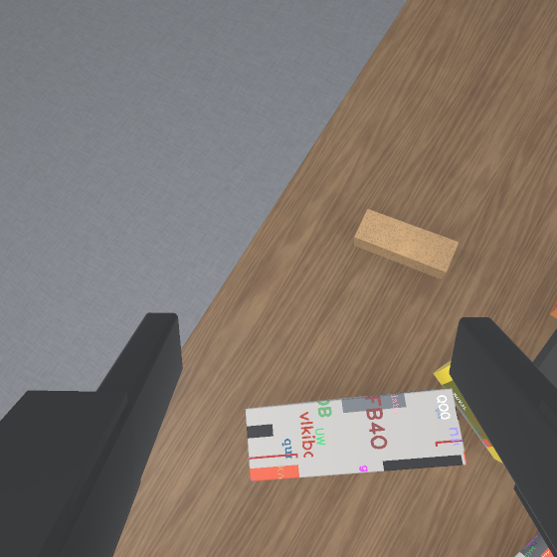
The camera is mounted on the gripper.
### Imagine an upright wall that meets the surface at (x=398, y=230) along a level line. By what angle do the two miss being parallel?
90°

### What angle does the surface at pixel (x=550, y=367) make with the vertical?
90°

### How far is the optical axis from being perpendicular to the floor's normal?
72°

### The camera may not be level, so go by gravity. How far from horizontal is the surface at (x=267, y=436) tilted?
0°

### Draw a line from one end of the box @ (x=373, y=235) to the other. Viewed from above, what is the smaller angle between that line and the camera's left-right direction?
26°

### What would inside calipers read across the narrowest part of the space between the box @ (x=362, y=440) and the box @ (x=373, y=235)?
15 centimeters

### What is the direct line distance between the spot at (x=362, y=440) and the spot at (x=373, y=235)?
27 centimeters

